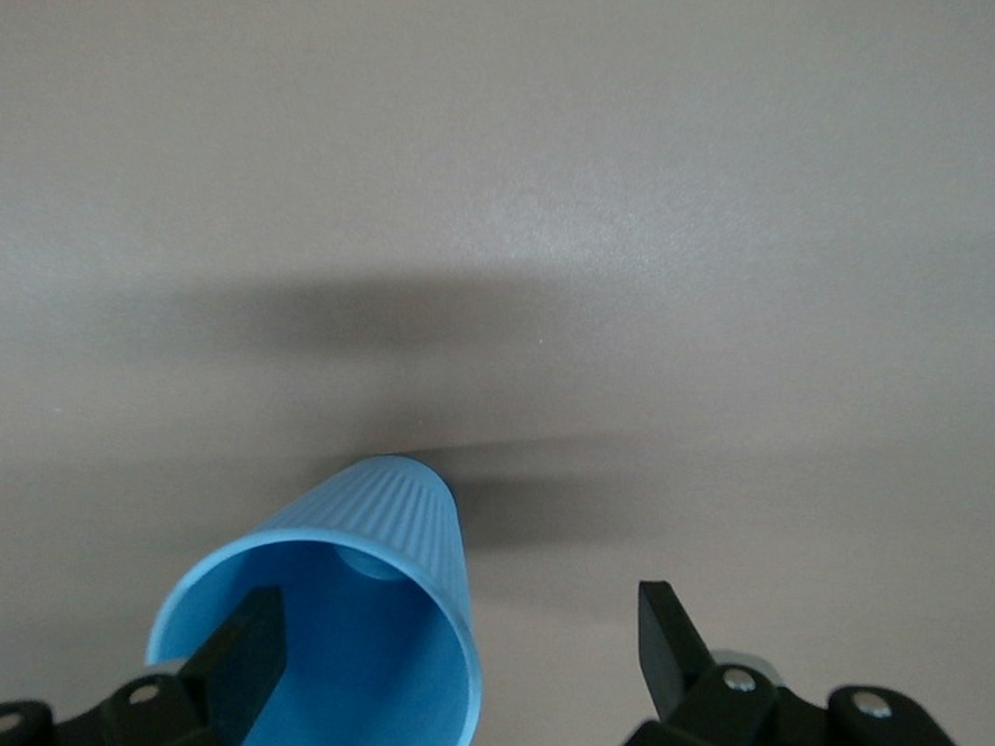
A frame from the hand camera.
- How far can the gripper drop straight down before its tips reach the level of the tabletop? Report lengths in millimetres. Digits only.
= 87
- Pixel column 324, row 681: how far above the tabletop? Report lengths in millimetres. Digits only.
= 75
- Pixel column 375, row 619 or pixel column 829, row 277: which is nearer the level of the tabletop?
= pixel column 829, row 277
